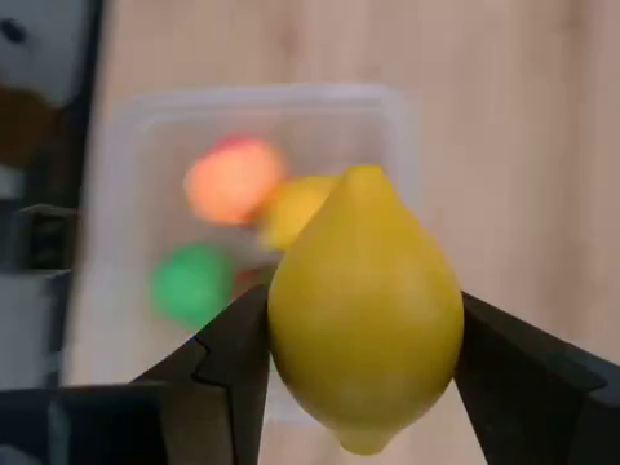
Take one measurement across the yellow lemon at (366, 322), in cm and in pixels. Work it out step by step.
Physical size ≈ 4.4 cm
Opposite edges: (299, 232), (430, 407)
Size in pixels = √((430 − 299)² + (407 − 232)²) = 219 px
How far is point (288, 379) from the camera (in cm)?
8.7
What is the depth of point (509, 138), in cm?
26.1
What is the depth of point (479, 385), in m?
0.089
